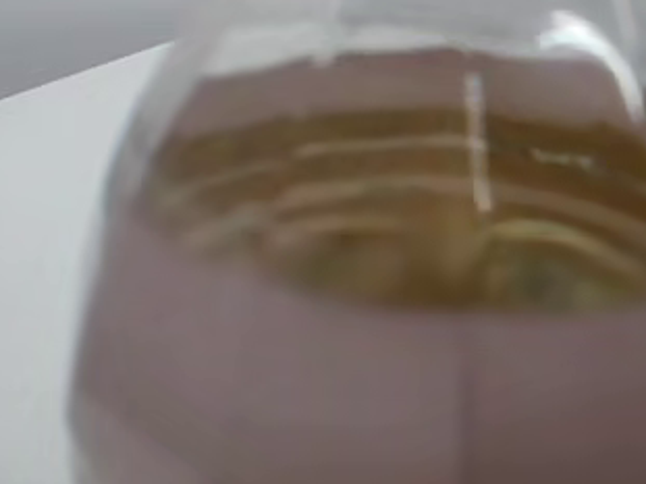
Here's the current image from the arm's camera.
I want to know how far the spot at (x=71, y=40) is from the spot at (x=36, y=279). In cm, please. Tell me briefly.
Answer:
About 27.4 cm, straight-line.
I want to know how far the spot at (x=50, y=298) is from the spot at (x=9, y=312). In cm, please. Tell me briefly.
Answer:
About 1.3 cm, straight-line.
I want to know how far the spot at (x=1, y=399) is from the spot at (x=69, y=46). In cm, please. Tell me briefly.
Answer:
About 33.0 cm, straight-line.
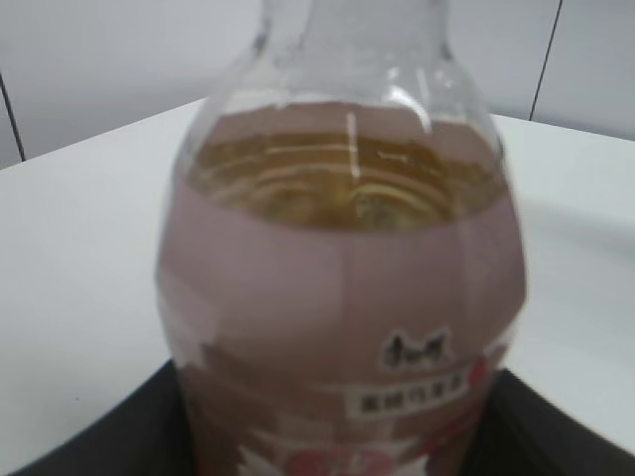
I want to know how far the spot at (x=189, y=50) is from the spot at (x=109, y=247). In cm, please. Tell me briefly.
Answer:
About 34.5 cm, straight-line.
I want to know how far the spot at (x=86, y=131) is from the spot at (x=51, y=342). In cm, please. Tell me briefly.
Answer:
About 33.3 cm, straight-line.
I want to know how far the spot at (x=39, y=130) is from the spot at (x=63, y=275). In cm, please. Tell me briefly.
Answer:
About 26.5 cm, straight-line.
